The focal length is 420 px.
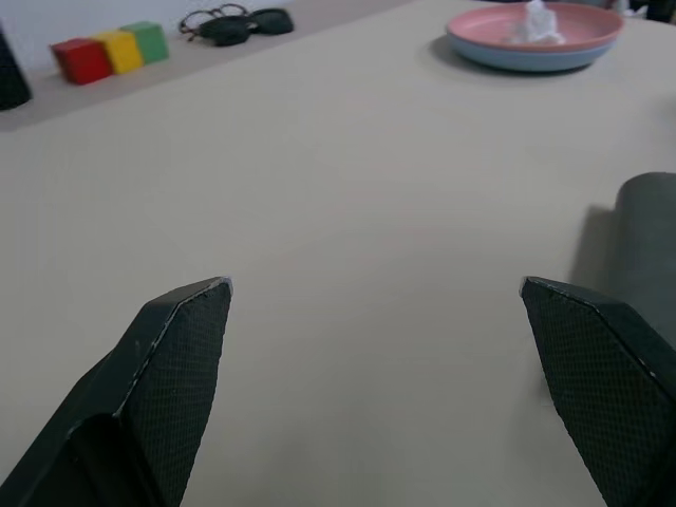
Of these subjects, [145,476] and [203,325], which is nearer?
[145,476]

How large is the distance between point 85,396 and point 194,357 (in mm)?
22

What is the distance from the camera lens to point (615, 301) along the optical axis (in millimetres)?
75

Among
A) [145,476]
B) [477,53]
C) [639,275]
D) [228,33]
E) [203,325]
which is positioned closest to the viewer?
[145,476]

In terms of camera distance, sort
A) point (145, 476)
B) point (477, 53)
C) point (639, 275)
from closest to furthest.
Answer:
point (145, 476)
point (639, 275)
point (477, 53)

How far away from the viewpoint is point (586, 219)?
0.849ft

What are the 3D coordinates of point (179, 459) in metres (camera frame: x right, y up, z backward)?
(-0.027, -0.034, -0.069)

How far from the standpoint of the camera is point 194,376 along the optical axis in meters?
0.076

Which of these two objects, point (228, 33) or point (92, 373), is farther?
point (228, 33)

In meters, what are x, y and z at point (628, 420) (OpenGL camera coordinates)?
(0.045, -0.026, -0.064)

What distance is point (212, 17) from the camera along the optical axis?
705 mm

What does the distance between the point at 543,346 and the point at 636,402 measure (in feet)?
0.098

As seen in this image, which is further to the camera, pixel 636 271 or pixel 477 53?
pixel 477 53

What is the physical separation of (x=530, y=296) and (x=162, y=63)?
0.598 m

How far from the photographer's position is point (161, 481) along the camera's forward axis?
0.063 meters

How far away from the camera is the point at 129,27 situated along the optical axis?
0.542m

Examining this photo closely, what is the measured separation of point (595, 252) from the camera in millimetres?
237

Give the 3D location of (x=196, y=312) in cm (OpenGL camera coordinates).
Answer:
(-2.7, -1.1, -8.1)

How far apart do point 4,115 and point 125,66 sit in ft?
0.503

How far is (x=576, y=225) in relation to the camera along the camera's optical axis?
25.5 cm

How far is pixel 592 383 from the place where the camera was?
73 mm

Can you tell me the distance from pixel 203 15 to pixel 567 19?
1.821 ft
